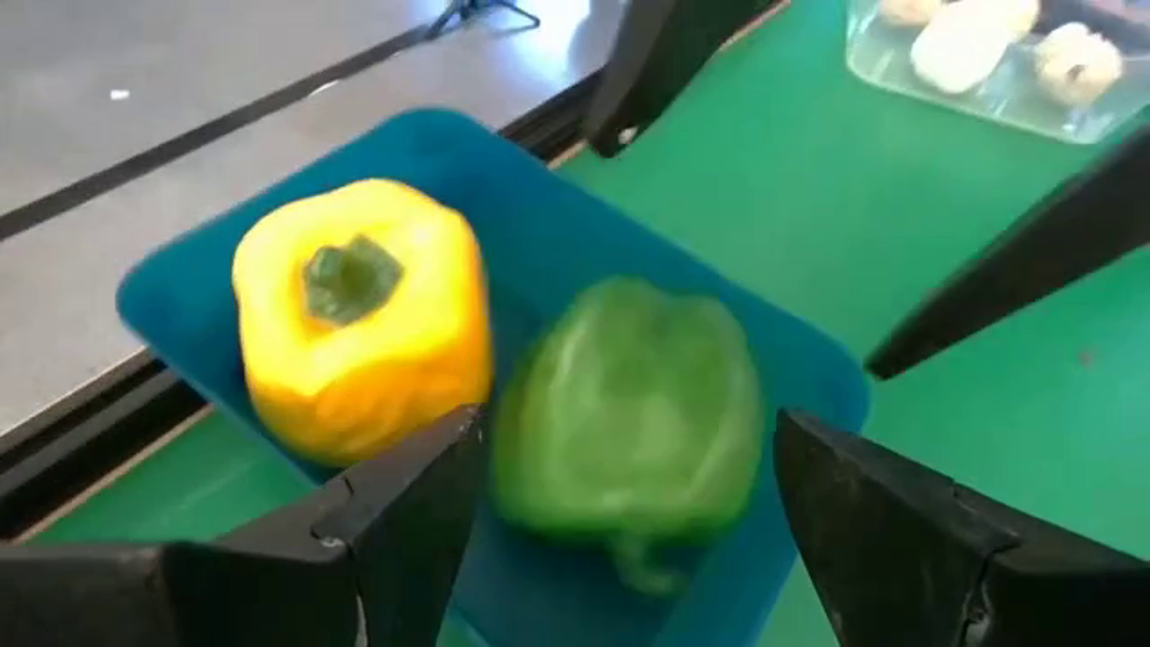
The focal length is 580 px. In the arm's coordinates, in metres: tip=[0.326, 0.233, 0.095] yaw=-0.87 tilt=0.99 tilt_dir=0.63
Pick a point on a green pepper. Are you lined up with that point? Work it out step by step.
Green pepper: pixel (628, 432)
Going straight down, the gripper lands at: (602, 508)
Offset right in the image: about 0.006 m
Offset up in the image: about 0.018 m
Image right, in the arm's axes = (cos(yaw), sin(yaw)) = (cos(-0.87), sin(-0.87)) = (0.645, -0.764)
Image up, in the arm's axes = (-sin(yaw), cos(yaw)) = (0.764, 0.645)
Move = offset right * image right + offset up * image up = 0.006 * (0.645, -0.764) + 0.018 * (0.764, 0.645) = (0.018, 0.007) m
New position = tip + move = (0.326, 0.233) + (0.018, 0.007) = (0.344, 0.240) m
Length of the move = sqrt(0.018^2 + 0.007^2) = 0.019 m
Lined up (within 0.02 m)? 0.019 < 0.02, so yes
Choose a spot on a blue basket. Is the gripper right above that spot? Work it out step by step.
Blue basket: pixel (538, 214)
Going straight down, the gripper lands at: (602, 508)
Offset right in the image: about -0.020 m
Offset up in the image: about 0.114 m
Image right, in the arm's axes = (cos(yaw), sin(yaw)) = (cos(-0.87), sin(-0.87)) = (0.645, -0.764)
Image up, in the arm's axes = (-sin(yaw), cos(yaw)) = (0.764, 0.645)
Move = offset right * image right + offset up * image up = -0.020 * (0.645, -0.764) + 0.114 * (0.764, 0.645) = (0.074, 0.089) m
New position = tip + move = (0.326, 0.233) + (0.074, 0.089) = (0.400, 0.322) m
Length of the move = sqrt(0.074^2 + 0.089^2) = 0.116 m
Lined up (within 0.02 m)? 0.116 >= 0.02, so no
